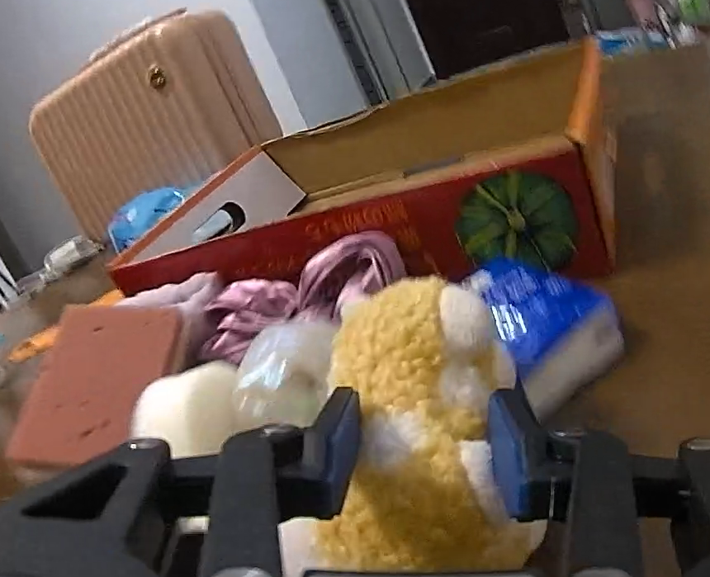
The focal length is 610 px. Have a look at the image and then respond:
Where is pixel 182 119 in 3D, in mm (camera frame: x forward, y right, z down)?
(666, -201, -190)

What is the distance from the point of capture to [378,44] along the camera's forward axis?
401.4 cm

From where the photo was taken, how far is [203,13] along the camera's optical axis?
0.682m

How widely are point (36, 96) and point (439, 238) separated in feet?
12.835

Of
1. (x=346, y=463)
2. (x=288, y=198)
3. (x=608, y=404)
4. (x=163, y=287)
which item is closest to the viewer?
(x=346, y=463)

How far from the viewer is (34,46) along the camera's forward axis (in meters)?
3.204

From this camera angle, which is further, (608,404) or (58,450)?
(58,450)

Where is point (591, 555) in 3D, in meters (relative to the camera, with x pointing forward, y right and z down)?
(0.061, 0.026, 0.031)

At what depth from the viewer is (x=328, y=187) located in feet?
1.861

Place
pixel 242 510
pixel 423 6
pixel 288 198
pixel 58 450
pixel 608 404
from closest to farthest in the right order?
pixel 242 510 < pixel 608 404 < pixel 58 450 < pixel 288 198 < pixel 423 6

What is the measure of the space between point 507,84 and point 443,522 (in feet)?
1.309

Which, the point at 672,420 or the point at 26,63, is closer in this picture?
the point at 672,420

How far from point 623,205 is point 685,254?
0.071 metres

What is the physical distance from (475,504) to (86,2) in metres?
3.598

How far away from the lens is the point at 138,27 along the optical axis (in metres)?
0.721

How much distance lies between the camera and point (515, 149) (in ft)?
1.536

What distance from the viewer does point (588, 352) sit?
218mm

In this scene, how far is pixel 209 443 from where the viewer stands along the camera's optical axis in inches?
8.58

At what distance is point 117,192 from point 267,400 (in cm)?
62.4

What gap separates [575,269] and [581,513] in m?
0.219

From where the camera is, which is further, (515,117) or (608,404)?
(515,117)

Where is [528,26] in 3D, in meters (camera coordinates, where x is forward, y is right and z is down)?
(4.303, 1.309, -2.028)

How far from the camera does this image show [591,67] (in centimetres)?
33.5
